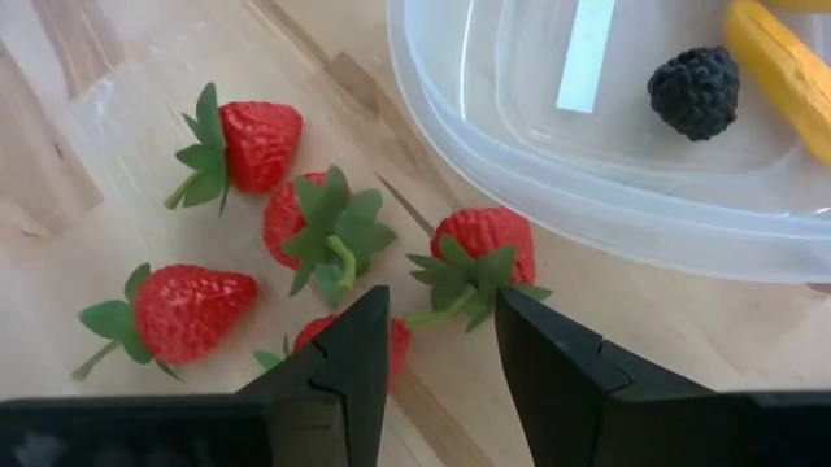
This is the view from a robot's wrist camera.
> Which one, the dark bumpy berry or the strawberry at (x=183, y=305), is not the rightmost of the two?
the strawberry
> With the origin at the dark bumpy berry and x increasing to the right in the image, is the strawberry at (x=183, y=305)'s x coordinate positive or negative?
negative
